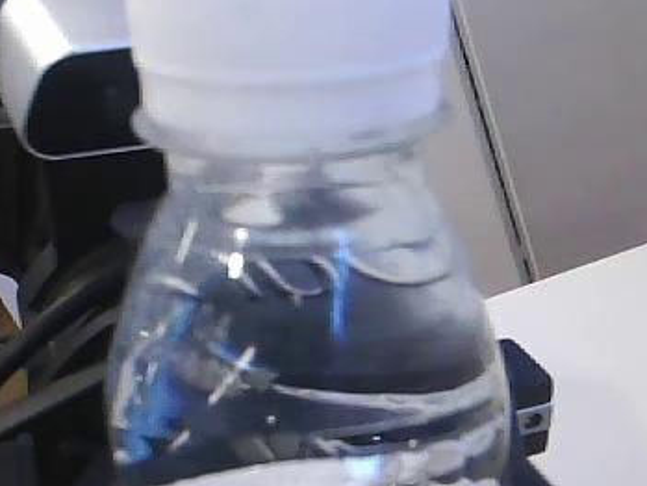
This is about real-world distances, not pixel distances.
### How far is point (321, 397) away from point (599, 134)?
51.1 in.

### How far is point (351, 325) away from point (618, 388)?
24.0 in.

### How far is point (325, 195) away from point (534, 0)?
47.3 in.

